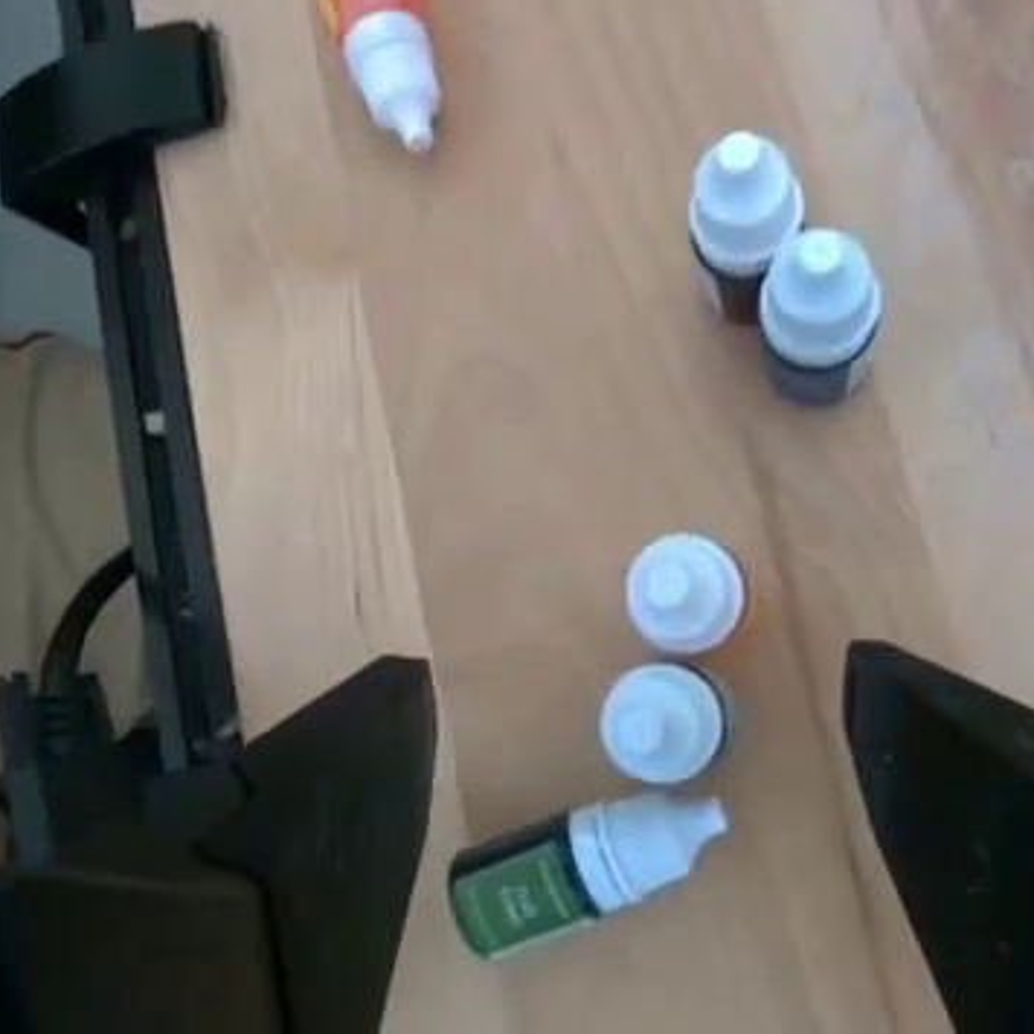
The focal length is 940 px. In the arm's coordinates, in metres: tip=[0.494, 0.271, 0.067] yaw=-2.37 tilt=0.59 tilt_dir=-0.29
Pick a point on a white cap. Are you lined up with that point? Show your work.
White cap: pixel (681, 579)
Spot straight below the gripper: (689, 672)
Gap right in the image: about 0.000 m
Gap up in the image: about 0.013 m
Image right, in the arm's axes = (cos(yaw), sin(yaw)) = (cos(-2.37), sin(-2.37)) = (-0.717, -0.697)
Image up, in the arm's axes = (-sin(yaw), cos(yaw)) = (0.697, -0.717)
Move = gap right * image right + gap up * image up = 0.000 * (-0.717, -0.697) + 0.013 * (0.697, -0.717) = (0.009, -0.009) m
Goal = tip + move = (0.494, 0.271) + (0.009, -0.009) = (0.503, 0.262) m
Distance to move = sqrt(0.009^2 + (-0.009)^2) = 0.013 m
Lined up (within 0.02 m)? 0.013 < 0.02, so yes
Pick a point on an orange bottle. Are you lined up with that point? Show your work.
Orange bottle: pixel (390, 85)
Spot straight below the gripper: (689, 672)
Gap right in the image: about -0.060 m
Gap up in the image: about 0.113 m
Image right, in the arm's axes = (cos(yaw), sin(yaw)) = (cos(-2.37), sin(-2.37)) = (-0.717, -0.697)
Image up, in the arm's axes = (-sin(yaw), cos(yaw)) = (0.697, -0.717)
Move = gap right * image right + gap up * image up = -0.060 * (-0.717, -0.697) + 0.113 * (0.697, -0.717) = (0.122, -0.039) m
Goal = tip + move = (0.494, 0.271) + (0.122, -0.039) = (0.616, 0.232) m
Distance to move = sqrt(0.122^2 + (-0.039)^2) = 0.128 m
Lined up (within 0.02 m)? 0.128 >= 0.02, so no
